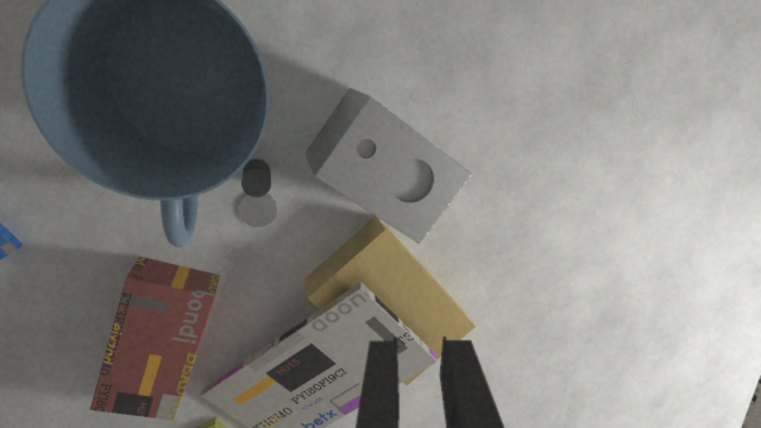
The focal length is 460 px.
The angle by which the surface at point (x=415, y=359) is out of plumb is 76°.
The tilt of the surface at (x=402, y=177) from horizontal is 0°.
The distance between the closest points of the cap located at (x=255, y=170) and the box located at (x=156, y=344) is 0.071 m.
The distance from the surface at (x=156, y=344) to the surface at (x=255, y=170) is 0.132 m.
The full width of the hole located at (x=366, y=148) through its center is 0.011 m.
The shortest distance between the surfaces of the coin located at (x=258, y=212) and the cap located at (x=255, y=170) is 0.005 m.
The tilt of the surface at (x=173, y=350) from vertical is 90°.
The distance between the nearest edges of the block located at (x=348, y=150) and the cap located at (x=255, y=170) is 0.025 m.
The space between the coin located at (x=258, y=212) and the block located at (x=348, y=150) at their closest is 0.038 m.
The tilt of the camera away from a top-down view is 23°.
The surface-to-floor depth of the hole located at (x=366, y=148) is 0.004 m.
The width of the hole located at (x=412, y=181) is 0.027 m.
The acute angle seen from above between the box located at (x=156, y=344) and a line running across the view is 68°.
